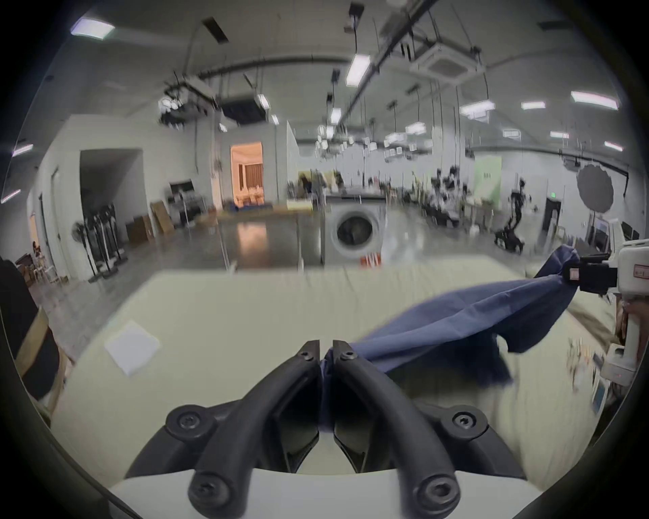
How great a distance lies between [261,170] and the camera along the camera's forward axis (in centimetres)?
573.4

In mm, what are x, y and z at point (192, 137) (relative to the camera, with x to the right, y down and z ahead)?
(-4188, -3867, 4251)

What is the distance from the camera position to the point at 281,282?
2.446ft

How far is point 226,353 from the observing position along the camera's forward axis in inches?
15.94

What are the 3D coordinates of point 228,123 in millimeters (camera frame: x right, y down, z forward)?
(-3232, -4590, 4815)

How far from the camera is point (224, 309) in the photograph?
0.57 m

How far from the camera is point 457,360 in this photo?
1.164ft

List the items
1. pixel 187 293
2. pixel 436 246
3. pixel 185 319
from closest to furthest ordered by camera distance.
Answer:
1. pixel 185 319
2. pixel 187 293
3. pixel 436 246

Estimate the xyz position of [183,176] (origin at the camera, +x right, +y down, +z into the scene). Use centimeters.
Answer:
(-427.1, -251.1, 437.0)

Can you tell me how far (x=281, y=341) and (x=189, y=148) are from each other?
682.1 cm

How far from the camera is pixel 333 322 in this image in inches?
21.06

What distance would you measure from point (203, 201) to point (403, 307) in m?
6.42

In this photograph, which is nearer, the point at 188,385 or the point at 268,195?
the point at 188,385

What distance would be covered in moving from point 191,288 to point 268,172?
6.04 meters

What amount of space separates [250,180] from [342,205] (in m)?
5.42

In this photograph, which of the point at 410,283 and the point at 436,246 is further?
the point at 436,246

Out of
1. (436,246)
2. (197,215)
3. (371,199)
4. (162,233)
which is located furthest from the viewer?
(197,215)

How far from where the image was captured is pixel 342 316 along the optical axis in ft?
1.84

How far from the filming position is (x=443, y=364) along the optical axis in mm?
361

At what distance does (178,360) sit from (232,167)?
6778 mm

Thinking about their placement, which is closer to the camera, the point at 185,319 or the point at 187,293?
the point at 185,319

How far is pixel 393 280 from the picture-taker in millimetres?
753

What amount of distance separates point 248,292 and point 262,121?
6665mm
